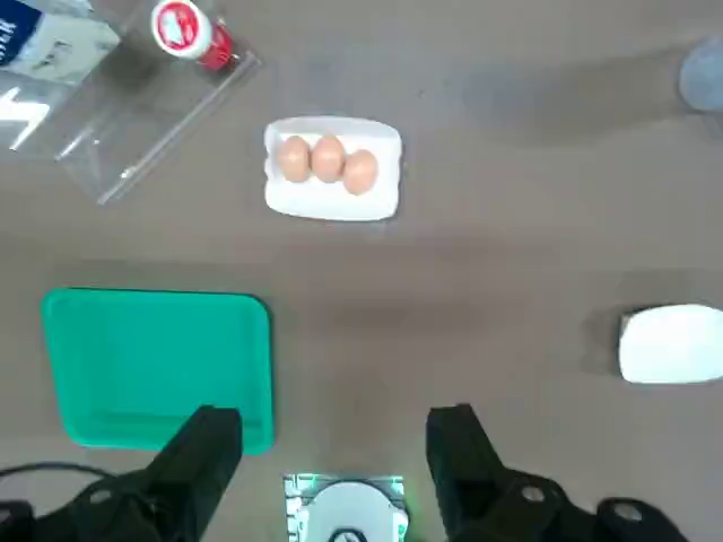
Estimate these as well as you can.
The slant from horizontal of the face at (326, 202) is 21°.
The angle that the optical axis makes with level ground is 74°.
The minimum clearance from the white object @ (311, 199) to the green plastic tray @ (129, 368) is 129 millimeters.
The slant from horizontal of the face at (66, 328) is 30°.
